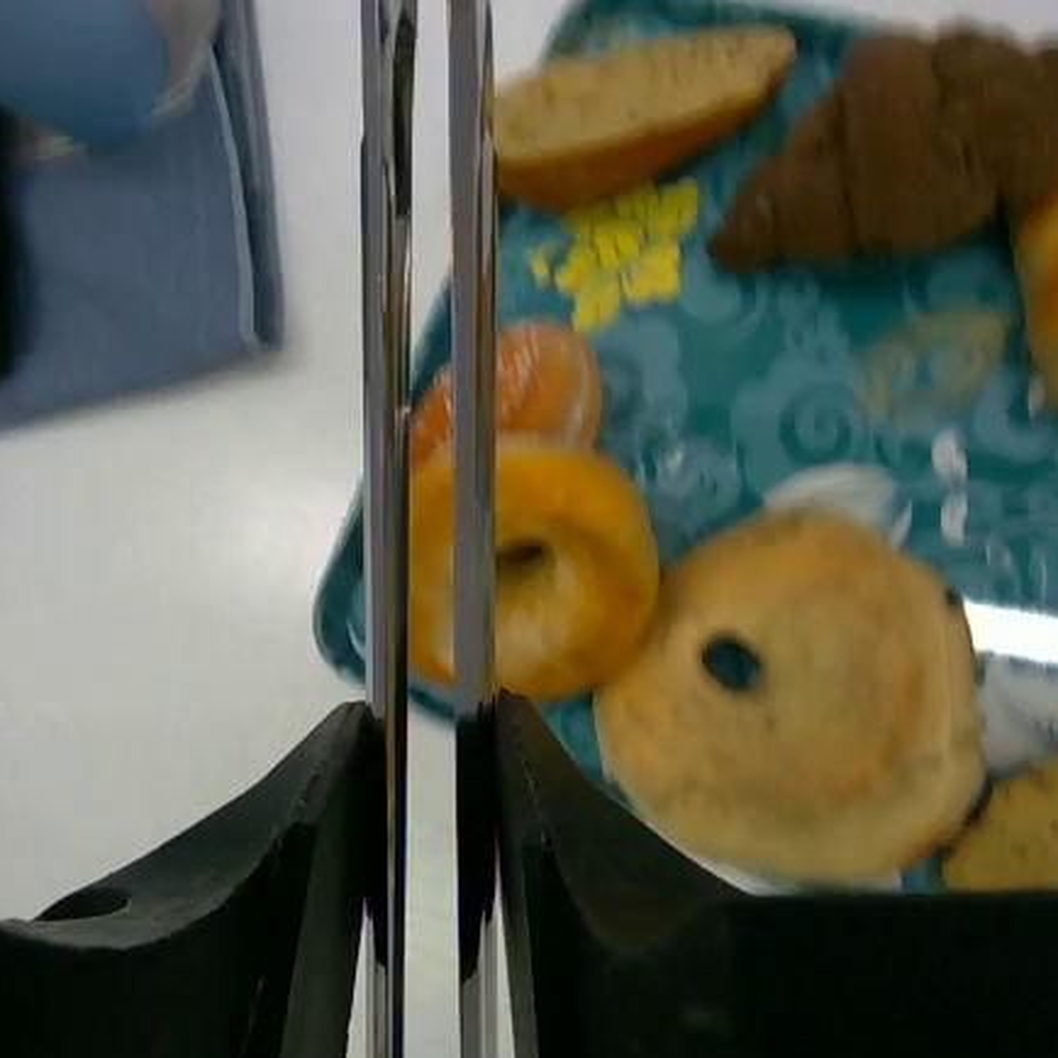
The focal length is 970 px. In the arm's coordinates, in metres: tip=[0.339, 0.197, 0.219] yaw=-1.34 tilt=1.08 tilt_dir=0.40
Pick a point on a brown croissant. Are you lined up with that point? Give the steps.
Brown croissant: pixel (927, 135)
Where the gripper would land if lowered vertically: (607, 738)
Offset right in the picture ≈ 0.099 m
Offset up in the picture ≈ 0.154 m
Picture right, in the arm's axes = (cos(yaw), sin(yaw)) = (cos(-1.34), sin(-1.34)) = (0.229, -0.973)
Picture up, in the arm's axes = (-sin(yaw), cos(yaw)) = (0.973, 0.229)
Move = offset right × picture right + offset up × picture up = 0.099 × (0.229, -0.973) + 0.154 × (0.973, 0.229) = (0.173, -0.061) m
Target = tip + move = (0.339, 0.197) + (0.173, -0.061) = (0.512, 0.136) m
Distance to move = √(0.173² + (-0.061)²) = 0.183 m
Lined up (within 0.02 m)? 0.183 ≥ 0.02, so no
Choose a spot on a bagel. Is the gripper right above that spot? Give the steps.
Bagel: pixel (808, 708)
Where the gripper would land if lowered vertically: (607, 738)
Offset right in the picture ≈ 0.058 m
Offset up in the picture ≈ 0.006 m
Picture right, in the arm's axes = (cos(yaw), sin(yaw)) = (cos(-1.34), sin(-1.34)) = (0.229, -0.973)
Picture up, in the arm's axes = (-sin(yaw), cos(yaw)) = (0.973, 0.229)
Move = offset right × picture right + offset up × picture up = 0.058 × (0.229, -0.973) + 0.006 × (0.973, 0.229) = (0.019, -0.055) m
Target = tip + move = (0.339, 0.197) + (0.019, -0.055) = (0.358, 0.142) m
Distance to move = √(0.019² + (-0.055)²) = 0.058 m
Lined up (within 0.02 m)? 0.058 ≥ 0.02, so no
